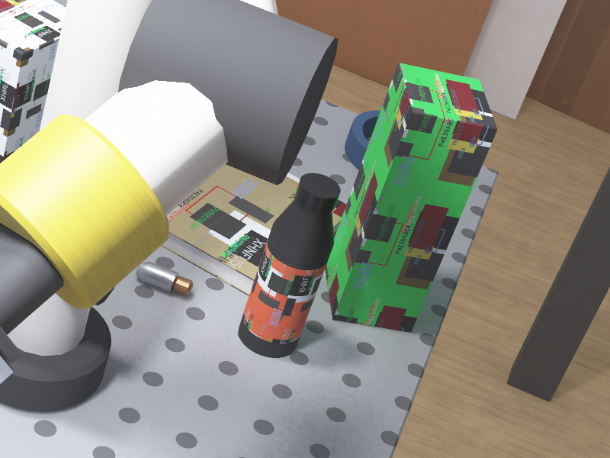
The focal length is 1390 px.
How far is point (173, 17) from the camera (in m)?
0.617
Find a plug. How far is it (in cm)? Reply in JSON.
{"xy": [164, 278], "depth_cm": 105.9}
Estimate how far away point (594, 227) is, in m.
2.369
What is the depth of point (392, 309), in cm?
109.6
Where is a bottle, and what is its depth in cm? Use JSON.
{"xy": [290, 269], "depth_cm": 99.2}
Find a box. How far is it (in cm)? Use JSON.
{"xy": [408, 197], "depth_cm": 103.1}
